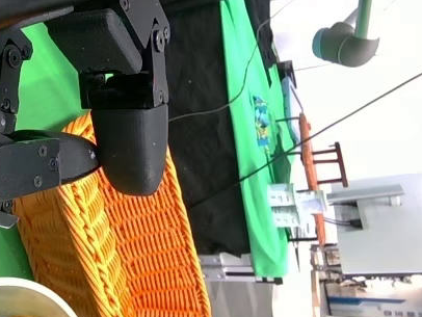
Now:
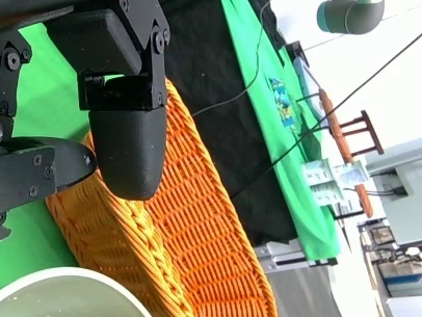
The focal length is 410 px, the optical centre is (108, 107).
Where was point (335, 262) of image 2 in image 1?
[280, 282]
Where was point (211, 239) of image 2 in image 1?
[162, 250]
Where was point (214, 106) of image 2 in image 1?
[195, 114]
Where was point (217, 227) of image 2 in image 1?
[170, 239]
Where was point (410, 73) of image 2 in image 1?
[390, 111]
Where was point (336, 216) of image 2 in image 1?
[291, 238]
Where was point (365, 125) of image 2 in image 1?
[336, 156]
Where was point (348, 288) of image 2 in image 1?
[289, 307]
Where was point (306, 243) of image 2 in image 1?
[256, 260]
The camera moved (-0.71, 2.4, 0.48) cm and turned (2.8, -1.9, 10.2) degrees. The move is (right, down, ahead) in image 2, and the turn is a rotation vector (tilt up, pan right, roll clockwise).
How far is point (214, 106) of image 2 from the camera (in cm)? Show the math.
In image 1: (195, 114)
Lens distortion: small
Without the rotation = (195, 114) rotated by (-2.8, 1.9, -10.2) degrees = (211, 117)
Parallax in y = 117 - 106 = 11 px
Pixels from centre = 117 - 107 = 10 px
Depth = (focal length · move down - pixels from centre · move ahead) / parallax = (410 · 2.4 - 10 · 0.48) / 11 = (984 - 4.8) / 11 = 979.2 / 11 = 89.0 cm
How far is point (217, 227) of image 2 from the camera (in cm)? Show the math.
In image 1: (170, 239)
Lens distortion: small
Without the rotation = (170, 239) rotated by (-2.8, 1.9, -10.2) degrees = (210, 248)
Parallax in y = 248 - 227 = 21 px
Pixels from centre = 248 - 107 = 141 px
Depth = (focal length · move down - pixels from centre · move ahead) / parallax = (410 · 2.4 - 141 · 0.48) / 21 = (984 - 67.68) / 21 = 916.32 / 21 = 43.6 cm
